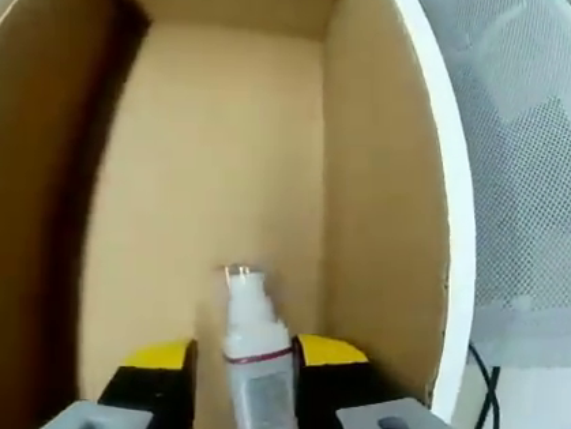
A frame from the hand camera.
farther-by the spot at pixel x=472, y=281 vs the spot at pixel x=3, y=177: 99mm
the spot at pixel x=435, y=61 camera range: 212mm
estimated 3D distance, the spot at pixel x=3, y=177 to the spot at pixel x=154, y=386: 100mm
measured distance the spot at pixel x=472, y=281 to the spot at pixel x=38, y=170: 270mm
